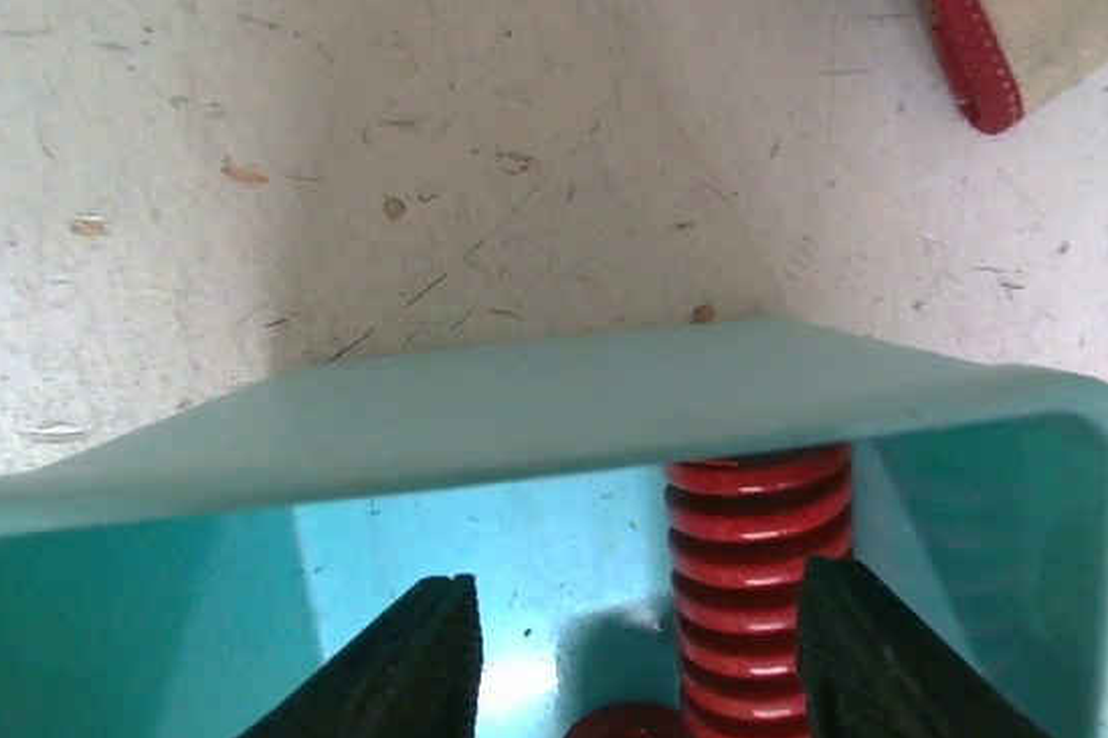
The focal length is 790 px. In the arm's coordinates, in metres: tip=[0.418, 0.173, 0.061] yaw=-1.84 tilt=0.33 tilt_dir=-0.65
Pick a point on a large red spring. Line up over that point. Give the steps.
Large red spring: at (757, 611)
Where the gripper would land: (598, 483)
Gap right in the image ~ 0.020 m
Gap up in the image ~ -0.010 m
Image right, in the arm's axes = (cos(yaw), sin(yaw)) = (cos(-1.84), sin(-1.84)) = (-0.266, -0.964)
Image up, in the arm's axes = (-sin(yaw), cos(yaw)) = (0.964, -0.266)
Move = gap right * image right + gap up * image up = 0.020 * (-0.266, -0.964) + (-0.010) * (0.964, -0.266) = (-0.015, -0.017) m
New position = tip + move = (0.418, 0.173) + (-0.015, -0.017) = (0.403, 0.156) m
Length of the move = sqrt((-0.015)**2 + (-0.017)**2) = 0.023 m
Already lined up (within 0.02 m)? 0.023 >= 0.02, so no
